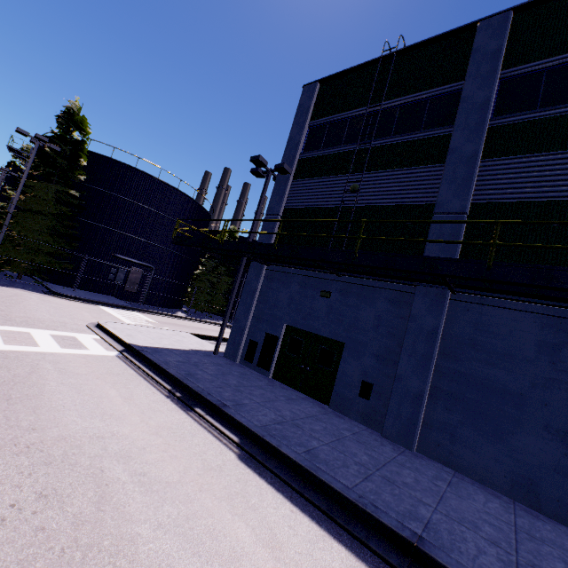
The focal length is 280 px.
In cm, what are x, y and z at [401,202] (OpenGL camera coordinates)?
(439, 303, -1059)

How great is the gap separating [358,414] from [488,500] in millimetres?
3820

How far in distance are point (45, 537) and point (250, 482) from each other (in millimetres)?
2981

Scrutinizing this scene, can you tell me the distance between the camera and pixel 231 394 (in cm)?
878

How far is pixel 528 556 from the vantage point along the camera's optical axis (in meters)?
4.86

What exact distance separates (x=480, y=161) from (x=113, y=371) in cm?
1344

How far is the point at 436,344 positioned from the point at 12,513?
9432 millimetres

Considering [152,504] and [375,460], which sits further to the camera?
[375,460]

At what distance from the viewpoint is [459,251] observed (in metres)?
8.94

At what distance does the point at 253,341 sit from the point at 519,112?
12835 millimetres

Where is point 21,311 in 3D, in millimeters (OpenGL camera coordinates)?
(-11644, -1241, -12609)

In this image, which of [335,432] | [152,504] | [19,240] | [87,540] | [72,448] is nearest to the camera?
[87,540]

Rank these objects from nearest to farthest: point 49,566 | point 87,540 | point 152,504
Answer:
point 49,566 → point 87,540 → point 152,504

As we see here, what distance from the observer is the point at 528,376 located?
7.33 m

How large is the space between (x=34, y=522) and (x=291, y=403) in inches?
282

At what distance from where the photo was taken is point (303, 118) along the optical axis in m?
14.8

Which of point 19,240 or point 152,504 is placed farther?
point 19,240

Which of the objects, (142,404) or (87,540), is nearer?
(87,540)

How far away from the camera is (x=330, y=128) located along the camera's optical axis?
13898 millimetres

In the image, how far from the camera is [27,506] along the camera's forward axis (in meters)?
3.48

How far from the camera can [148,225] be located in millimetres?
27688

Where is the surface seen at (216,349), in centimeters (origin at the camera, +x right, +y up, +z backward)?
(-326, -317, -1382)

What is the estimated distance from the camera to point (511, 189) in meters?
8.59
